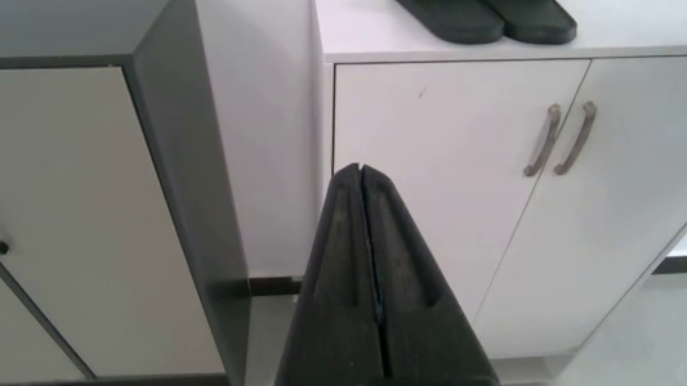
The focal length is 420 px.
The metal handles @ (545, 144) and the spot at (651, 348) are 0.924 meters apart.
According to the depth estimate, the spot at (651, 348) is 1.105 meters from the camera.
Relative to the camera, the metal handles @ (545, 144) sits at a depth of 0.523 meters.
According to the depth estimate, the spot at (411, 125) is 0.497 meters from the camera.
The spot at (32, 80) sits 0.431 meters from the camera.
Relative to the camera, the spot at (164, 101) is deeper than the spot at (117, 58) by 0.106 meters.
